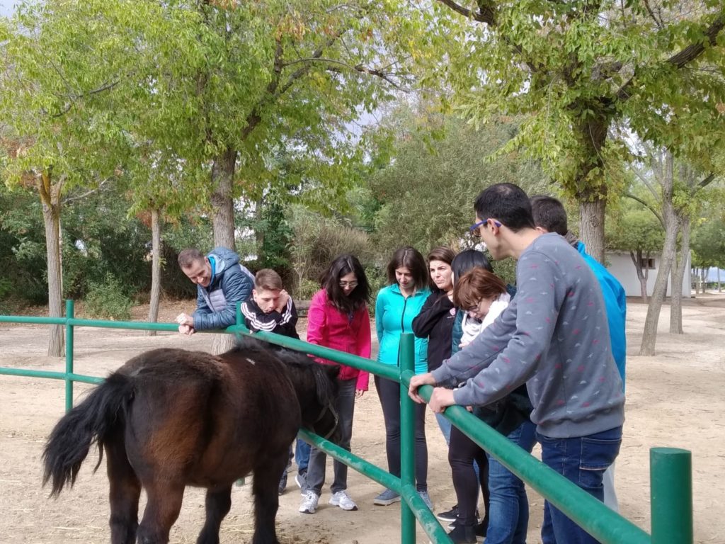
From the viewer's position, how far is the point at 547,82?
7.43 m

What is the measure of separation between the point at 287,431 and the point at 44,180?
961 cm

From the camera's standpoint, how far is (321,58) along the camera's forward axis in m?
9.72

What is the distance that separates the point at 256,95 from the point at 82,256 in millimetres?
16537

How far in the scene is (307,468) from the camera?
4555mm

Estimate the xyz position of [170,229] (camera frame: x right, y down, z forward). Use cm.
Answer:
(-671, -148, 2381)

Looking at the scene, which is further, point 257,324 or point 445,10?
point 445,10

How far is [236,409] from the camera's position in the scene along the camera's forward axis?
118 inches

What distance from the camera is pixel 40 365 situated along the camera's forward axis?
11.1 meters

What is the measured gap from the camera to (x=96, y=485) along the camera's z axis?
4.82 metres

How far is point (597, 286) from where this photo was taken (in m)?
2.06

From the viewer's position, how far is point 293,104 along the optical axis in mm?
10461

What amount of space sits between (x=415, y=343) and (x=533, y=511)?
4.41 ft

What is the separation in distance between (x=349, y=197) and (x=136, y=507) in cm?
2127

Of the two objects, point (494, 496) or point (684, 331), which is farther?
point (684, 331)

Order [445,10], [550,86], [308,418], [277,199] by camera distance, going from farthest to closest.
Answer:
[277,199] > [445,10] > [550,86] > [308,418]

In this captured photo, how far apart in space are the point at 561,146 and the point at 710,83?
80.5 inches

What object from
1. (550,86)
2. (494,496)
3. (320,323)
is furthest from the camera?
(550,86)

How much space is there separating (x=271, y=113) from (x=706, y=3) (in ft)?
18.8

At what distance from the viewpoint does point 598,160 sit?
24.6ft

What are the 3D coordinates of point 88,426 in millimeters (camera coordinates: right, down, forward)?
(-1095, 619, 2719)

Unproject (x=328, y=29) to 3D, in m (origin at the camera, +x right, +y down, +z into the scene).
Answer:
(-0.46, -3.28, 9.20)

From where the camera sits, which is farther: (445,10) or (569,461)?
(445,10)
